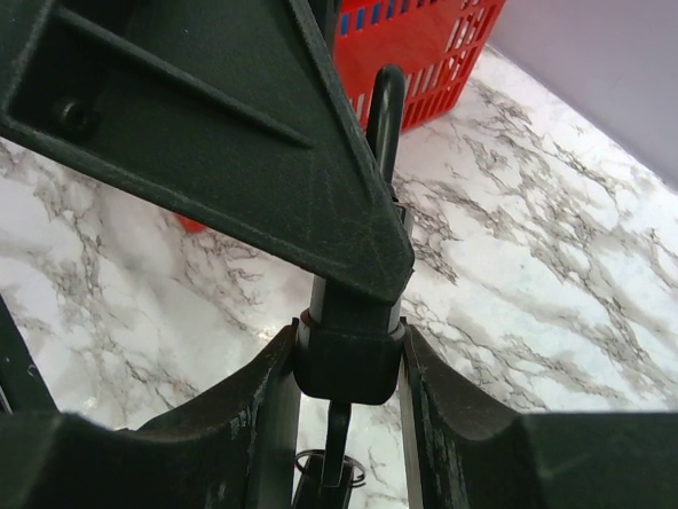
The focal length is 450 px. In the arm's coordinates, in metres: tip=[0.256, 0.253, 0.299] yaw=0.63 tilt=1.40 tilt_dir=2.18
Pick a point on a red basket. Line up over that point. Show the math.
Red basket: at (436, 39)
Spot straight below the gripper: (351, 337)
Gap right in the image ≈ 0.087 m
Gap up in the image ≈ 0.369 m
Image right, in the arm's axes = (cos(yaw), sin(yaw)) = (cos(0.63), sin(0.63)) = (0.808, 0.589)
Image up, in the arm's axes = (-sin(yaw), cos(yaw)) = (-0.589, 0.808)
Move = gap right × image right + gap up × image up = 0.087 × (0.808, 0.589) + 0.369 × (-0.589, 0.808) = (-0.147, 0.349) m
Target = tip + move = (0.256, 0.253) + (-0.147, 0.349) = (0.109, 0.602) m
Length of the move = √((-0.147)² + 0.349²) = 0.379 m
Lined up already (within 0.02 m)? 0.379 ≥ 0.02, so no
